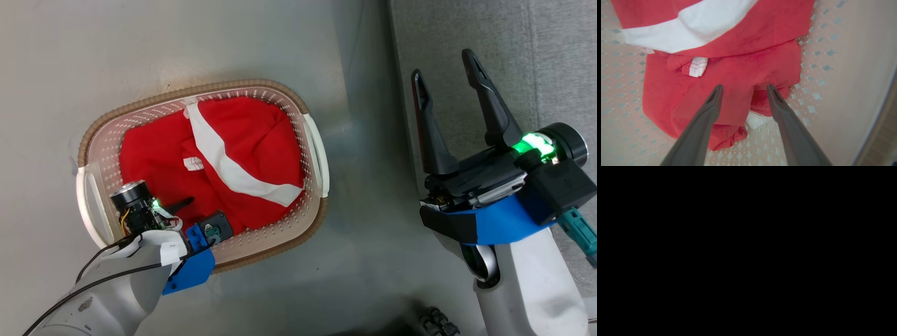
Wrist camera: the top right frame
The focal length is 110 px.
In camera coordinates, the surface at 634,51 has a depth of 5.7 inches.
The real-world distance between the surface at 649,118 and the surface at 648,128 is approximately 0.6 inches.
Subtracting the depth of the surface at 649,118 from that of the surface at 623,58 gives -0.8 inches.
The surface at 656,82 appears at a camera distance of 6.1 inches.
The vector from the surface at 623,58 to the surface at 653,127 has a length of 3.8 inches.
